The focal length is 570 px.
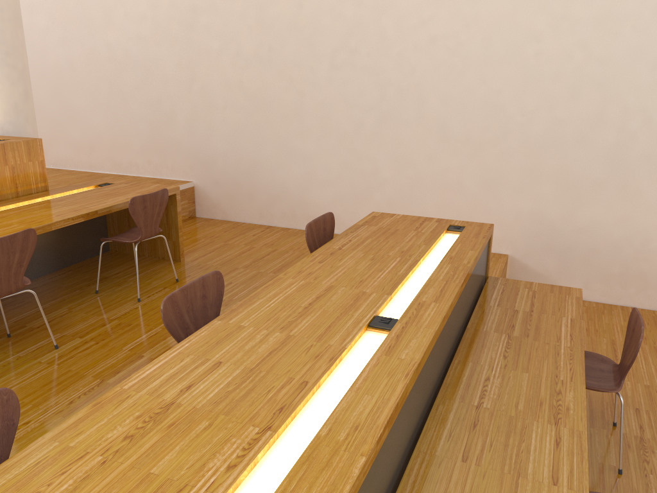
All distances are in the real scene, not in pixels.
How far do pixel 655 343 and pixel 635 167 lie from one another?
1315 mm

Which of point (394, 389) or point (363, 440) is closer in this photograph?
point (363, 440)

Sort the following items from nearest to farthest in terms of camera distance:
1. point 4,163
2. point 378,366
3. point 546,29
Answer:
point 378,366 → point 4,163 → point 546,29

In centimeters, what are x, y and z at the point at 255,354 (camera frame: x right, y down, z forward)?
(-23, 34, 180)

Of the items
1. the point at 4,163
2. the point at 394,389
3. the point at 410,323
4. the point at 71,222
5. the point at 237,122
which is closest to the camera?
the point at 394,389

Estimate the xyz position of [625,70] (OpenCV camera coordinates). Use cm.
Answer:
(216, -128, 414)

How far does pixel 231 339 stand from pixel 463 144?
337 cm

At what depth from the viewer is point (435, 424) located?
198cm

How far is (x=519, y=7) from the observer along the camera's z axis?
14.1ft

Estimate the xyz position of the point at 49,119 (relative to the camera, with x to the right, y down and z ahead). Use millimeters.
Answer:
(-3135, -1429, 6384)

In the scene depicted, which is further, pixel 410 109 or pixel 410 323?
pixel 410 109

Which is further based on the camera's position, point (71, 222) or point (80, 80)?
point (80, 80)

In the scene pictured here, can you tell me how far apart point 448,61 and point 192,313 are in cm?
334

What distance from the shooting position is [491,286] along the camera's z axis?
3265 mm

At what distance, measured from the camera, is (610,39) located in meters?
4.12

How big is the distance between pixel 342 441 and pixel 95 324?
8.17 feet

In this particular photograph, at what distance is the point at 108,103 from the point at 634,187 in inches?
199

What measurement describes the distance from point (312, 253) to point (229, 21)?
3.32 meters

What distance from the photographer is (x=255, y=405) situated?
1.53 meters

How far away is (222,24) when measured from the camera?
526 centimetres

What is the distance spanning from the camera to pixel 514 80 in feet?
14.6

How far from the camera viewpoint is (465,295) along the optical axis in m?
2.67

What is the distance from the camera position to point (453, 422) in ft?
6.54
